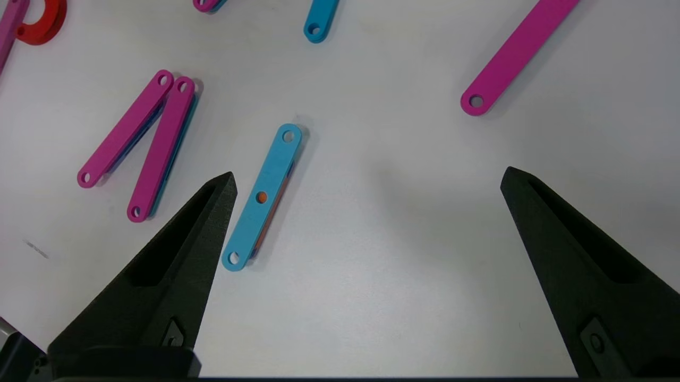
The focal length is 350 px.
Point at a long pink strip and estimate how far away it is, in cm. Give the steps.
Location: (119, 138)
Edge pixels: (81, 186), (171, 73)
Span in pixels = sqrt((171 - 81)**2 + (186 - 73)**2) = 144 px
Real span ~ 12.9 cm
Depth = focal length * real span / span in pixels = 350 * 12.9 / 144 = 31.4 cm
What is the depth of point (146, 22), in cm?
31.9
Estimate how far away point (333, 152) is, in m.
0.261
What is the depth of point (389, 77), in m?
0.256
